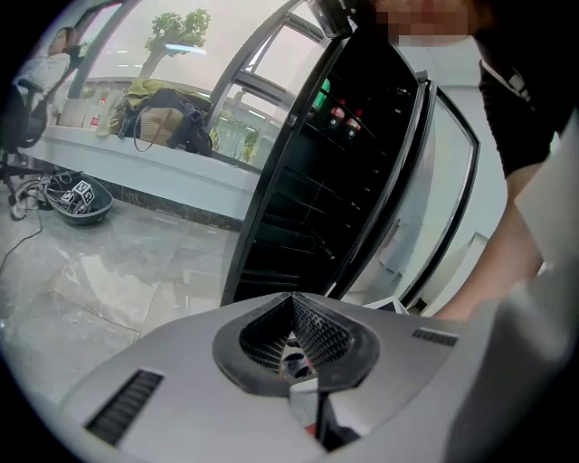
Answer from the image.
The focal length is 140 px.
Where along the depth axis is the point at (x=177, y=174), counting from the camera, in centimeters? 60.6 centimeters
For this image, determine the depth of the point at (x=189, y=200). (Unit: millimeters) 688 millimeters
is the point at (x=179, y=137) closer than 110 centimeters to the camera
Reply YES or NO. YES
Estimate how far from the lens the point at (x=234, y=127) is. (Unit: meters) 0.822 meters
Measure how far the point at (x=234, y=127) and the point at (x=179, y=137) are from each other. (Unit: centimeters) 41.7 centimeters
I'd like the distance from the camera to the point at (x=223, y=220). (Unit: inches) 31.7 inches
